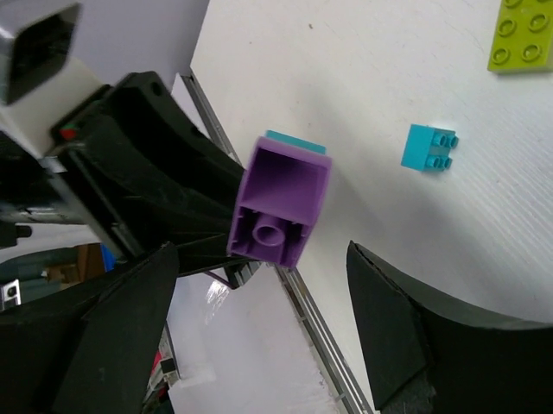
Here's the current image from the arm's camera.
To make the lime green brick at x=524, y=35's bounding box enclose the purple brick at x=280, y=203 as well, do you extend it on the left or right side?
left
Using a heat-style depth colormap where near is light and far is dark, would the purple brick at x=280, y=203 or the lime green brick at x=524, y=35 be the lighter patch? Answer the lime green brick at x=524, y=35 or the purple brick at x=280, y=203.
the purple brick
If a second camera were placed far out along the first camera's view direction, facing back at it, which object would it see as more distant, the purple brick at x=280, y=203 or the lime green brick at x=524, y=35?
the purple brick
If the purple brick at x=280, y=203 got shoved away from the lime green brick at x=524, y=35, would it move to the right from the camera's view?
no
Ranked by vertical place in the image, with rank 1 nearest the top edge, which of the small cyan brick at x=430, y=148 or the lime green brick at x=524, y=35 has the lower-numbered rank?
the lime green brick
